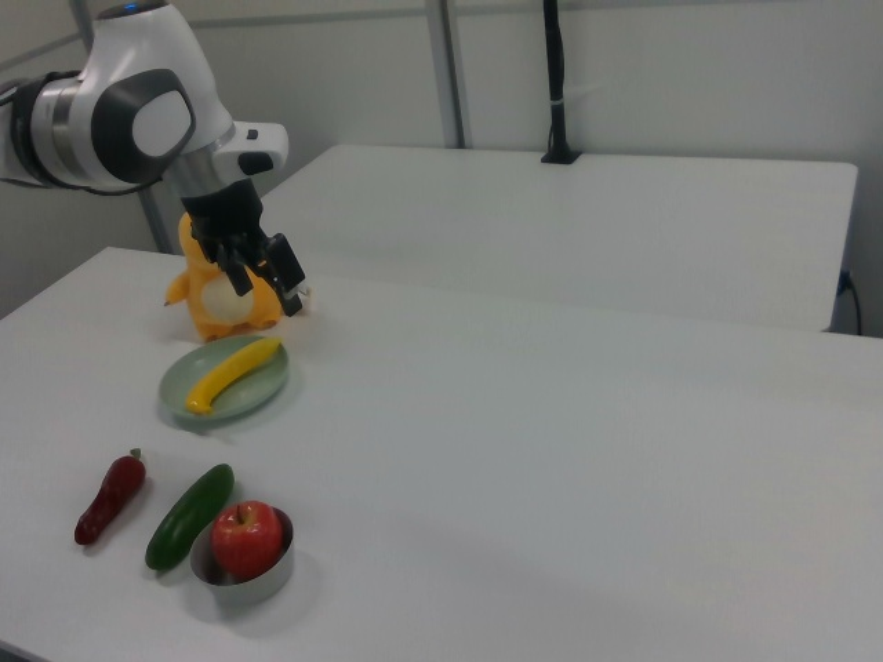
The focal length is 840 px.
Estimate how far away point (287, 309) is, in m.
0.932
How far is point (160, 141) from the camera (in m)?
0.732
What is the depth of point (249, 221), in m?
0.875
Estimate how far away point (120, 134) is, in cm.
70.3
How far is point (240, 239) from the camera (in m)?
0.892
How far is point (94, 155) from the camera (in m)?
0.705
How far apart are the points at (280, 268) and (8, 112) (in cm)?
28.5
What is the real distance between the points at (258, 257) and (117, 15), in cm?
27.3
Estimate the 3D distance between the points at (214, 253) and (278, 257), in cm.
14.0
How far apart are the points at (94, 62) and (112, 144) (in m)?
0.082
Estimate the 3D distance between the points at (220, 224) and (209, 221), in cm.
1.1
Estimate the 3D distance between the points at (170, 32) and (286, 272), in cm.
27.1
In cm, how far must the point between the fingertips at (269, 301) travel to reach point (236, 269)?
5.5
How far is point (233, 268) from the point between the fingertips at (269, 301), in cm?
5.8
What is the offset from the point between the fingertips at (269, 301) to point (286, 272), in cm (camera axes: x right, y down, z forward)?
3.0, -3.0, -5.9
